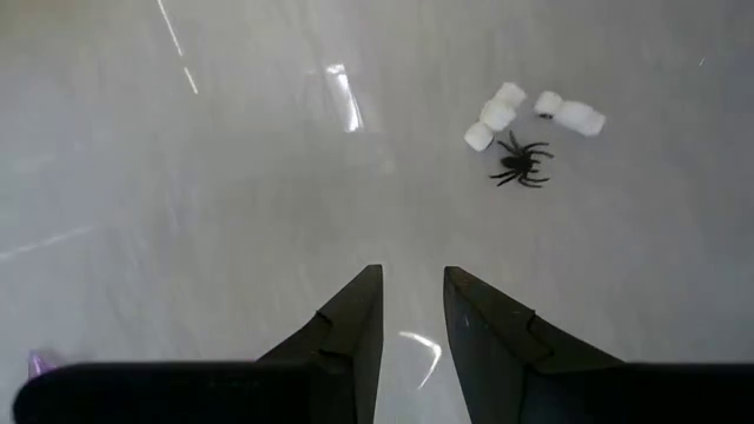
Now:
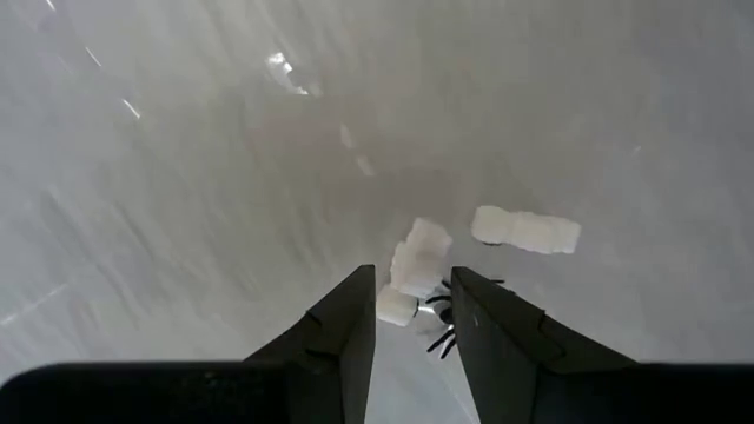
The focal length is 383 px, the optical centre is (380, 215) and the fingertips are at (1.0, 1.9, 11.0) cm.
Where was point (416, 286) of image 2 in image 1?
[497, 118]
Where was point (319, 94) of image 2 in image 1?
out of view
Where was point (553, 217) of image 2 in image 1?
[589, 108]
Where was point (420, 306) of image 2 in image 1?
[494, 140]
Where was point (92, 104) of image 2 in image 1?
out of view
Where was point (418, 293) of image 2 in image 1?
[497, 124]
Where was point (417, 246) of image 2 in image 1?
[503, 94]
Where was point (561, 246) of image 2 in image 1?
[592, 127]
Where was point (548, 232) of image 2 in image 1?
[585, 113]
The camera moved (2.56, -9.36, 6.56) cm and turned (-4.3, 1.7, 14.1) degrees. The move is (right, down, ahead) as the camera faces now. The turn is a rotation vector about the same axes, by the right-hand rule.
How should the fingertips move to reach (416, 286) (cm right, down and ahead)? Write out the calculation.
Match in image 1: (497, 118)
Lens distortion: small
Corrected for the turn = (497, 118) rotated by (4.3, -1.7, -14.1) degrees = (456, 63)
Disparity in y = 63 - 286 = -223 px
Pixels from centre = 63 - 215 = -152 px
Depth = (focal length * move down - pixels from centre * move ahead) / disparity = (383 * (-9.36) - (-152) * 6.56) / (-223) = (-3584.88 - (-997.12)) / (-223) = -2587.76 / (-223) = 11.6 cm
Right of the camera = (x - centre x) * depth / focal length = (416 - 380) * 11.6 / 383 = 1.1 cm
Down from the camera = (y - centre y) * depth / focal length = (286 - 215) * 11.6 / 383 = 2.2 cm
From the fingertips = (right, down, depth) - fingertips = (1.1, 2.2, 11.6) - (1.0, 1.9, 11.0) = (0.1, 0.3, 0.6) cm
Would the fingertips close on that exact spot? maybe
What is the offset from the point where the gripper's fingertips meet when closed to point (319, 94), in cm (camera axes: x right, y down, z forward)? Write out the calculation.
Match in image 1: out of view, so can't triangulate
Depth: about 11.2 cm
Right of the camera = (x - centre x) * depth / focal length = (319 - 380) * 11.2 / 383 = -1.8 cm
Down from the camera = (y - centre y) * depth / focal length = (94 - 215) * 11.2 / 383 = -3.5 cm
From the fingertips = (right, down, depth) - fingertips = (-1.8, -3.5, 11.2) - (1.0, 1.9, 11.0) = (-2.8, -5.4, 0.2) cm
Would the fingertips close on that exact spot? no
